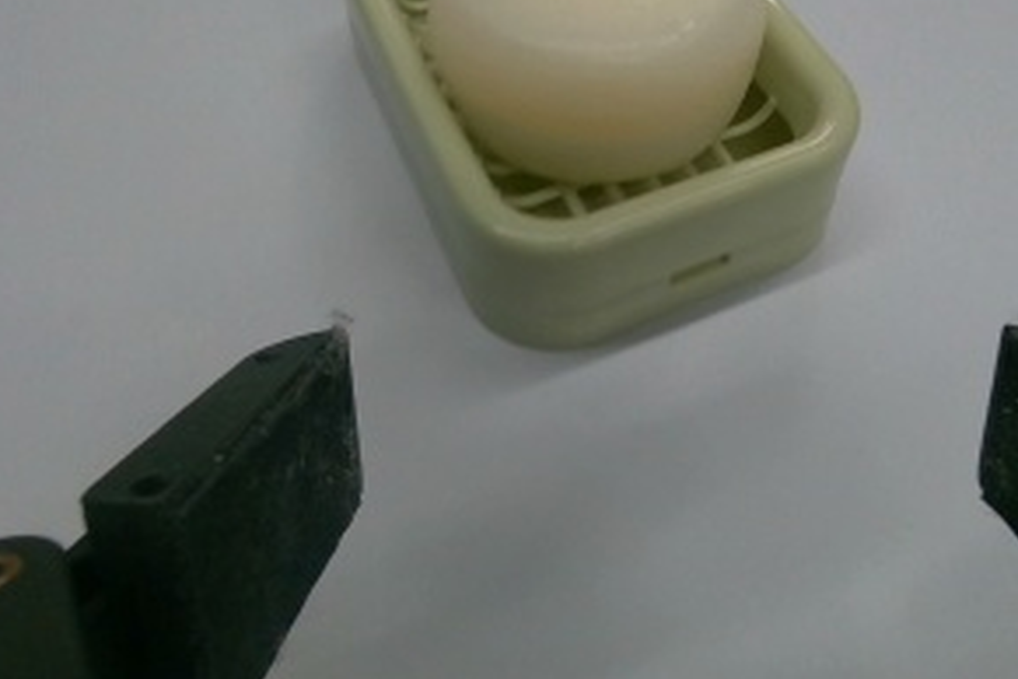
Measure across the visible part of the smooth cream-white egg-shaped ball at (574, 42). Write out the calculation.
True span: about 6.4 cm
Edges: (428, 42), (760, 42)
Span in pixels = 760 - 428 = 332 px
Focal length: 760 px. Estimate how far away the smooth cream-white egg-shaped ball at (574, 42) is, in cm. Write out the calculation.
Distance = focal length * true span / span in pixels = 760 * 6.4 / 332 = 14.7 cm
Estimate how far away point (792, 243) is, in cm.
16.2
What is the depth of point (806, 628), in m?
0.13
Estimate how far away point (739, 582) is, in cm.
13.5
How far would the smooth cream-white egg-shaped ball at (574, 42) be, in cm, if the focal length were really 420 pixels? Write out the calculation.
Distance = focal length * true span / span in pixels = 420 * 6.4 / 332 = 8.1 cm
